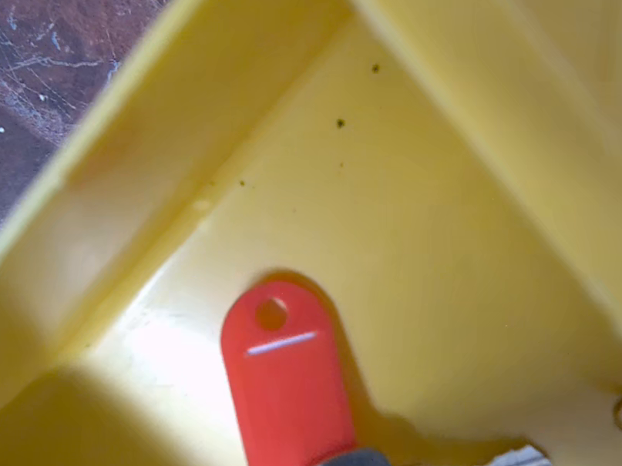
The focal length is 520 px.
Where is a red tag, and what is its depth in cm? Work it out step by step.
Location: (278, 342)
Edges: (237, 418), (345, 394)
Size in the image = √((345 - 237)² + (418 - 394)²) = 111 px
Actual size ≈ 2.4 cm
Distance from the camera = focal length × actual size / size in the image = 520 × 2.4 / 111 = 11.2 cm
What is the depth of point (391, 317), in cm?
10.6
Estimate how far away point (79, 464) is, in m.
0.119
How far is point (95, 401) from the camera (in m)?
0.115
